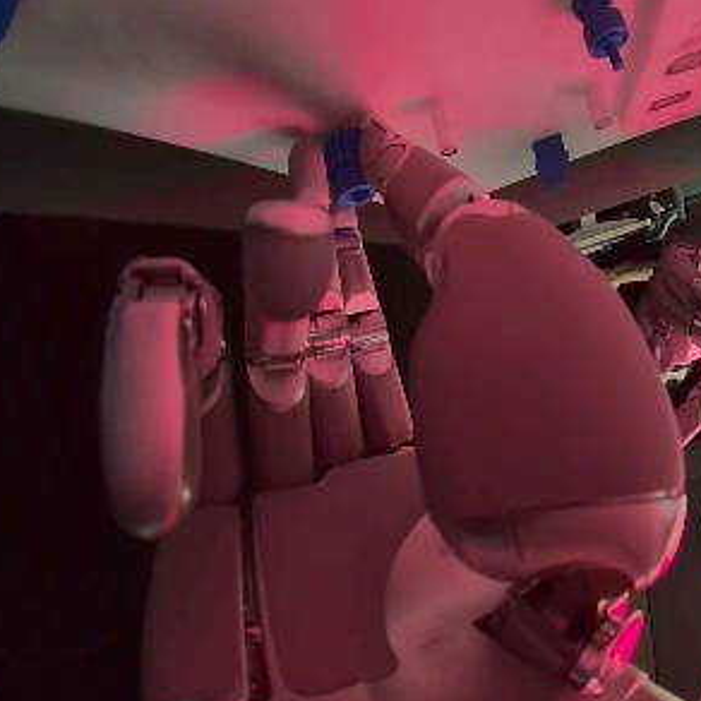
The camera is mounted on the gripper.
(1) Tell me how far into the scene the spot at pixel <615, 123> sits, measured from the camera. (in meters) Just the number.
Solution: 0.122
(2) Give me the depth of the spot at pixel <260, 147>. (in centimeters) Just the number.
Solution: 11.9
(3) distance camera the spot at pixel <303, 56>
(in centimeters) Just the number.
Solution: 7.5
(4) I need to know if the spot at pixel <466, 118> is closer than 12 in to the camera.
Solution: Yes
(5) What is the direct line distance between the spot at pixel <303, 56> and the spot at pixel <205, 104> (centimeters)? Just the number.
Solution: 3.6
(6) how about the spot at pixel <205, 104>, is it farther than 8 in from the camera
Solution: No
